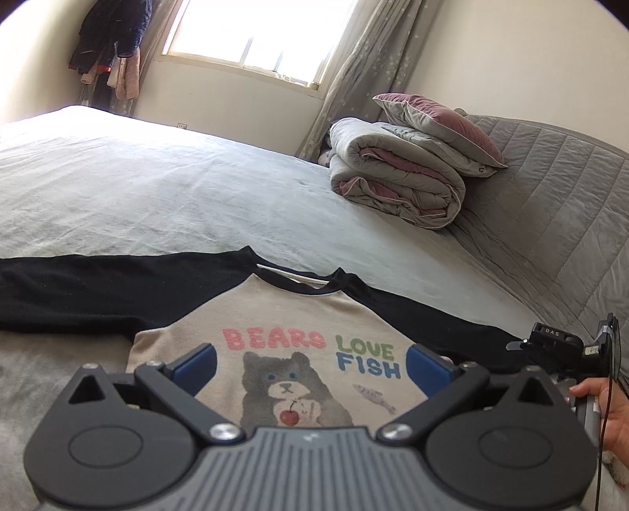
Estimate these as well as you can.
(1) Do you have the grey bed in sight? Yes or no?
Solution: yes
